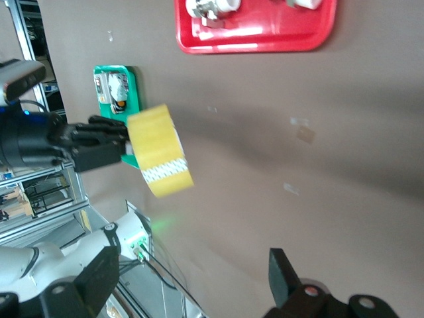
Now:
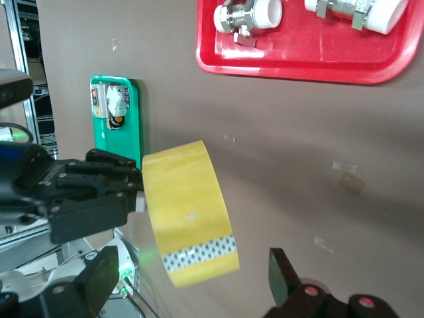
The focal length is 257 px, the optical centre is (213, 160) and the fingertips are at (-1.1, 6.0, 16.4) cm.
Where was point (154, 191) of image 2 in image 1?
[135, 136]
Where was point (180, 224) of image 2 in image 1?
[151, 153]
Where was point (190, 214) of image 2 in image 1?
[158, 148]
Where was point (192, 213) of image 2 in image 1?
[159, 147]
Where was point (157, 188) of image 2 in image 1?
[137, 134]
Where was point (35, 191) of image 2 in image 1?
[59, 142]
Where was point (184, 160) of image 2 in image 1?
[154, 116]
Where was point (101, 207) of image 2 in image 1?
[104, 151]
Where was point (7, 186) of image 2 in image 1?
[42, 139]
